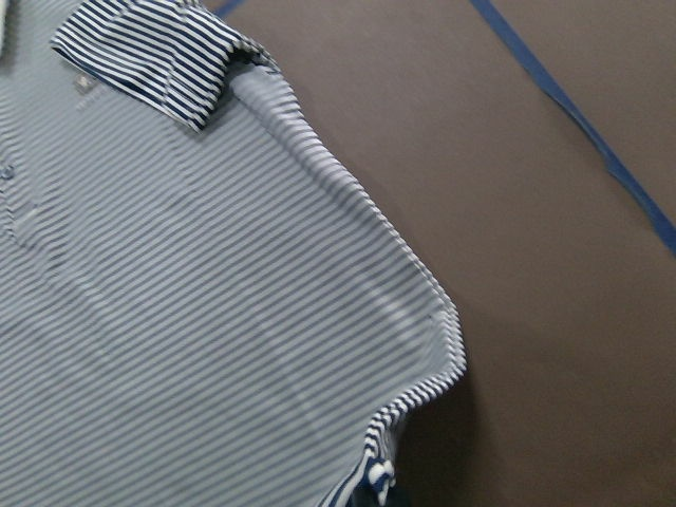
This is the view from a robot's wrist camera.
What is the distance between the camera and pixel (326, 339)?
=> ~30.3 cm
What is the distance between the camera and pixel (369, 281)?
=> ~30.1 cm
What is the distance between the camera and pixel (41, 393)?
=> ~35.1 cm
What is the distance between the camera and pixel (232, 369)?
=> ~31.7 cm
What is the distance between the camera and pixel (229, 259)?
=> ~32.8 cm
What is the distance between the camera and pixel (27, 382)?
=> ~35.5 cm
